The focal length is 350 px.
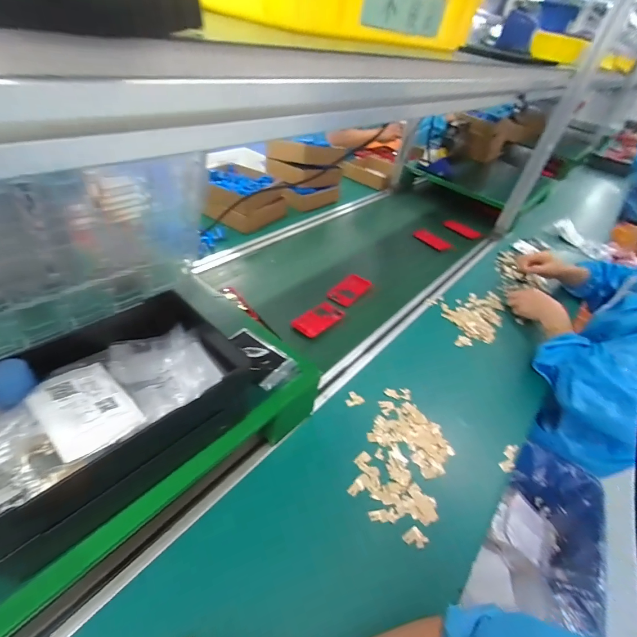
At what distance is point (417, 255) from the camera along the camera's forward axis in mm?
1085

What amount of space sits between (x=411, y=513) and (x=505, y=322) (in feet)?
1.79

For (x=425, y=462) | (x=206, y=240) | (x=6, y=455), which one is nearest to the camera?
(x=6, y=455)

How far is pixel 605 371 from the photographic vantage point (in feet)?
2.10

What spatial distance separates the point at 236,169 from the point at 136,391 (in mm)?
906

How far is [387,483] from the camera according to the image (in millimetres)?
523

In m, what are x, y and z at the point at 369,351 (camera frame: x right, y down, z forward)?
(0.107, 0.070, 0.726)

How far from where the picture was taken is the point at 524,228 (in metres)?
1.51

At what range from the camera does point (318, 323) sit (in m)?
0.75

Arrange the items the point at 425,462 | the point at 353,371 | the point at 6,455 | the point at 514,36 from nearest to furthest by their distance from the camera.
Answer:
the point at 6,455
the point at 425,462
the point at 353,371
the point at 514,36

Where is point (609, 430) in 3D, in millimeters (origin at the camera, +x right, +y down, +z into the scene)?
(561, 216, 674)

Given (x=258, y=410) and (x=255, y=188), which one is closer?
(x=258, y=410)

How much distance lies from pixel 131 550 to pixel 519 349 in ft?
2.58

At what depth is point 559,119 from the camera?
1012 mm

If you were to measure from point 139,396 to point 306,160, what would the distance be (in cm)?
92.4

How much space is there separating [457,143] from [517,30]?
0.40 m

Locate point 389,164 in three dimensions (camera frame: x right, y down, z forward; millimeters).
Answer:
(315, -686, 1559)

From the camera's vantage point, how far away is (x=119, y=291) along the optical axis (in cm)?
39.5

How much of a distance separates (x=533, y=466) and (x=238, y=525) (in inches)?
25.65

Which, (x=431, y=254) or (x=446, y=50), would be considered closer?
(x=446, y=50)

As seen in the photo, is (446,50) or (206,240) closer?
(446,50)

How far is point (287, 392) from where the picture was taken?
1.639ft

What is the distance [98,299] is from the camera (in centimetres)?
38.4
